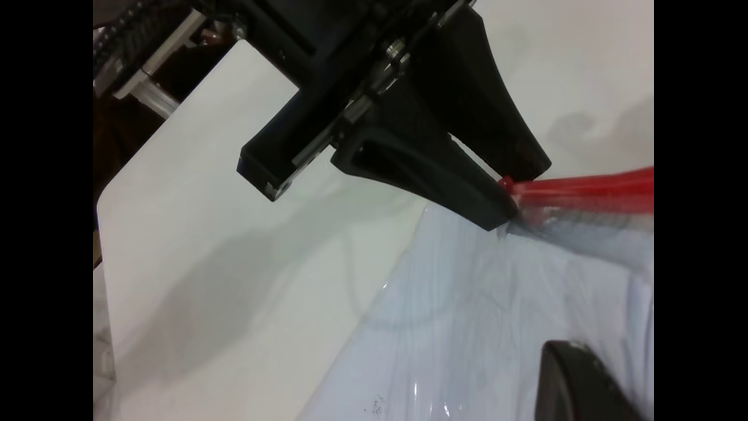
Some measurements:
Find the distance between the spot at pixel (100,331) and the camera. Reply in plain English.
The estimated depth of the spot at pixel (100,331) from the camera is 1.241 m.
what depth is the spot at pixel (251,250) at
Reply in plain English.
The spot at pixel (251,250) is at a depth of 0.493 m.
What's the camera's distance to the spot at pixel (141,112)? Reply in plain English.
The photo places the spot at pixel (141,112) at a depth of 1.701 m.
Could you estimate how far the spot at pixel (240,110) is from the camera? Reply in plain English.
From the lens, the spot at pixel (240,110) is about 0.625 m away.
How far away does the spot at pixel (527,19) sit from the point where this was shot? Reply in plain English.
Judging by eye, the spot at pixel (527,19) is 0.427 m from the camera.
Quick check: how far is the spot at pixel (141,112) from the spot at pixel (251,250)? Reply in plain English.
As the crow flies, the spot at pixel (141,112) to the spot at pixel (251,250) is 1.375 m.
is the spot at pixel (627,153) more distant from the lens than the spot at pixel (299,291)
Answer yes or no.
No.
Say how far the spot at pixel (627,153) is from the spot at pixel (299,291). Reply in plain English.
distance from the spot at pixel (627,153) to the spot at pixel (299,291) is roughly 0.241 m
